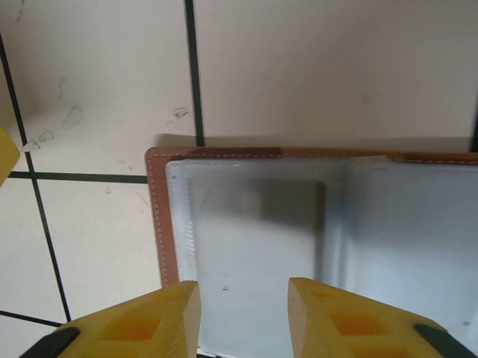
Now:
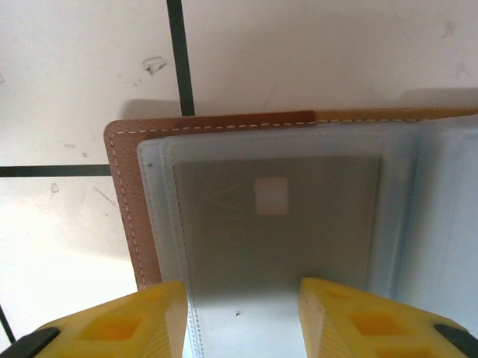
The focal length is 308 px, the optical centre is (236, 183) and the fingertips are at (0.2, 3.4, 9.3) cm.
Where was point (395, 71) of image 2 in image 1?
[333, 124]
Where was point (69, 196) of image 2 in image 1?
[117, 197]
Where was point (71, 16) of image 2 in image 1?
[129, 80]
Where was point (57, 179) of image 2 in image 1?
[111, 184]
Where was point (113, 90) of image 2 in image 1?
[152, 127]
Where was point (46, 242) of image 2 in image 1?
[98, 229]
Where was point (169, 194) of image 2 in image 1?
[184, 197]
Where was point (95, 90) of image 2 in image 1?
[141, 126]
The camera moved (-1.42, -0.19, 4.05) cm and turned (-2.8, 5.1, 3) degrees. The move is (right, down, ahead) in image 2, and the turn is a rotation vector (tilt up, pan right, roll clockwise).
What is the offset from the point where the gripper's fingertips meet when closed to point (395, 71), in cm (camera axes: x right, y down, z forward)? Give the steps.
Match in image 1: (333, 124)
Lens distortion: small
Without the rotation = (333, 124) rotated by (2.8, -5.1, -3) degrees = (301, 106)
Parallax in x = 301 - 395 = -94 px
Pixels from centre = 301 - 236 = 65 px
Depth = (focal length * move right - pixels from centre * move ahead) / parallax = (308 * (-1.42) - 65 * 4.05) / (-94) = (-437.36 - 263.25) / (-94) = -700.61 / (-94) = 7.5 cm
Right of the camera = (x - centre x) * depth / focal length = (395 - 236) * 7.5 / 308 = 3.9 cm
Down from the camera = (y - centre y) * depth / focal length = (71 - 183) * 7.5 / 308 = -2.7 cm
From the fingertips = (right, down, depth) - fingertips = (3.9, -2.7, 7.5) - (0.2, 3.4, 9.3) = (3.7, -6.1, -1.8) cm
If I closed now, would that point be between the fingertips? no
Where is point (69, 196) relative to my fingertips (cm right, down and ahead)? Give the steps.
Match in image 1: (117, 197)
Lens distortion: small
Without the rotation = (117, 197) rotated by (2.8, -5.1, -3) degrees = (85, 189)
Parallax in x = 85 - 69 = 16 px
Pixels from centre = 85 - 236 = -151 px
Depth = (focal length * move right - pixels from centre * move ahead) / parallax = (308 * (-1.42) - (-151) * 4.05) / 16 = (-437.36 - (-611.55)) / 16 = 174.19 / 16 = 10.9 cm
Right of the camera = (x - centre x) * depth / focal length = (69 - 236) * 10.9 / 308 = -5.9 cm
Down from the camera = (y - centre y) * depth / focal length = (196 - 183) * 10.9 / 308 = 0.5 cm
From the fingertips = (right, down, depth) - fingertips = (-5.9, 0.5, 10.9) - (0.2, 3.4, 9.3) = (-6.1, -2.9, 1.6) cm
If I closed now, would that point be between the fingertips? no
